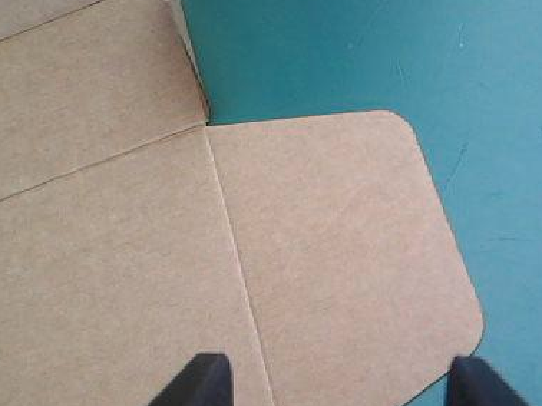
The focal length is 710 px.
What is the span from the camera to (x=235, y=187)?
34.4 centimetres

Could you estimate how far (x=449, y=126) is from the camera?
12.73 inches

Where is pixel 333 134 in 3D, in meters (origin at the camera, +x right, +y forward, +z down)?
(0.030, 0.339, -0.033)

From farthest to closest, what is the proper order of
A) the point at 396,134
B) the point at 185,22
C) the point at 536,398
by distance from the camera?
the point at 185,22
the point at 396,134
the point at 536,398

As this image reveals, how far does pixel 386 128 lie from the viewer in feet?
1.090

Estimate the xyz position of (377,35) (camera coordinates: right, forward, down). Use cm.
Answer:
(5.3, 35.1, -8.3)

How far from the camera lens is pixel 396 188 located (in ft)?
1.051

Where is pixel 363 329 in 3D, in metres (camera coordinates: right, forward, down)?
(0.040, 0.304, 0.055)

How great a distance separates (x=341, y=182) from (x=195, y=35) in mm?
120

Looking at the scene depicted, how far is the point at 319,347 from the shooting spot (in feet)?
1.005

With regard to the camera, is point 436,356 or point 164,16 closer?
point 436,356

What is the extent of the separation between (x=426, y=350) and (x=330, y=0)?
185 millimetres

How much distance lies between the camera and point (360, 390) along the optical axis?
29.5 cm

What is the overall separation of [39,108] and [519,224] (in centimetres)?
25.6

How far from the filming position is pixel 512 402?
9.8cm

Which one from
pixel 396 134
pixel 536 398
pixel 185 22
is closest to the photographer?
pixel 536 398

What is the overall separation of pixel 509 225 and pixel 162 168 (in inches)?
6.70

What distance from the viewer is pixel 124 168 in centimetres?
36.6

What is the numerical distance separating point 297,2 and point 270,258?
0.454 ft

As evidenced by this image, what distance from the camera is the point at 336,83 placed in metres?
0.348

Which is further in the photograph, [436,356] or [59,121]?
[59,121]

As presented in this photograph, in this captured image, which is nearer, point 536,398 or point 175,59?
point 536,398

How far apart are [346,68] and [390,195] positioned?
0.072m
